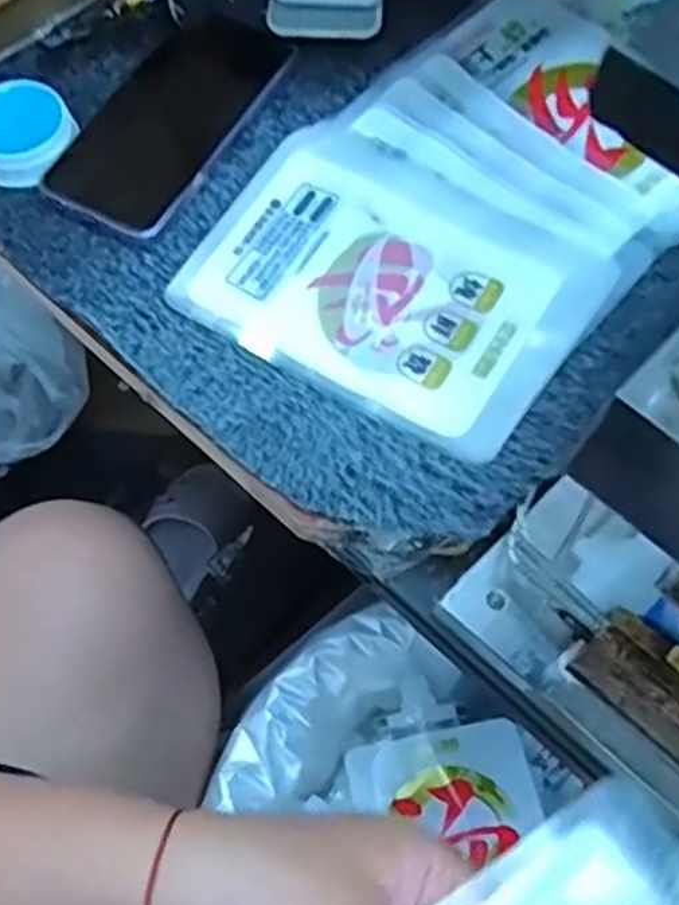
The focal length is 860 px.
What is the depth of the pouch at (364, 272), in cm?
44.1
